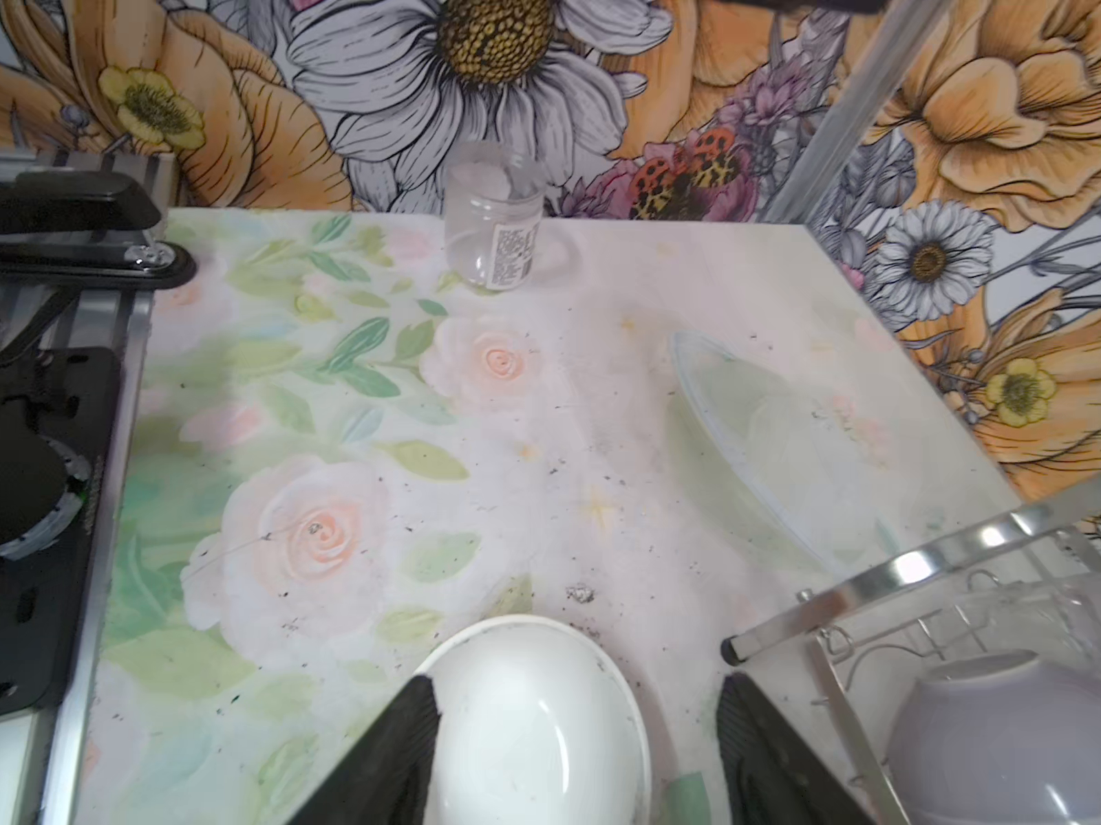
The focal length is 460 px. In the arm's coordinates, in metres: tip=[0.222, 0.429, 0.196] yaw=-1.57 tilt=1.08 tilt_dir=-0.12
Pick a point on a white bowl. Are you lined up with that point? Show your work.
White bowl: at (543, 754)
Spot straight below the gripper: (494, 749)
Offset right in the image ≈ 0.025 m
Offset up in the image ≈ -0.002 m
Image right, in the arm's axes = (cos(yaw), sin(yaw)) = (cos(-1.57), sin(-1.57)) = (0.001, -1.000)
Image up, in the arm's axes = (-sin(yaw), cos(yaw)) = (1.000, 0.001)
Move = offset right × image right + offset up × image up = 0.025 × (0.001, -1.000) + (-0.002) × (1.000, 0.001) = (-0.002, -0.025) m
Goal = tip + move = (0.222, 0.429) + (-0.002, -0.025) = (0.220, 0.404) m
Distance to move = √((-0.002)² + (-0.025)²) = 0.025 m
Lined up (within 0.02 m)? 0.025 ≥ 0.02, so no
